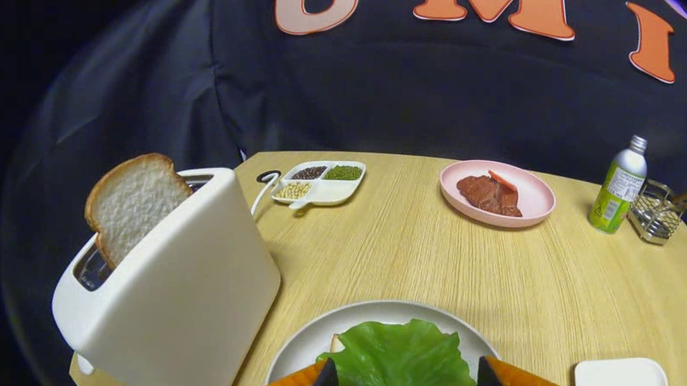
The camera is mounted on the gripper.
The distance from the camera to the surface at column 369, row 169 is 60.8 cm.
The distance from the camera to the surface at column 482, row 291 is 27.1 cm.
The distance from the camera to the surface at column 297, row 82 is 81.5 cm.
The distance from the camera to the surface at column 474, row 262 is 31.7 cm.
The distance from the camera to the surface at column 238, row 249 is 23.9 cm.
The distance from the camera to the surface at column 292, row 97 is 85.9 cm.
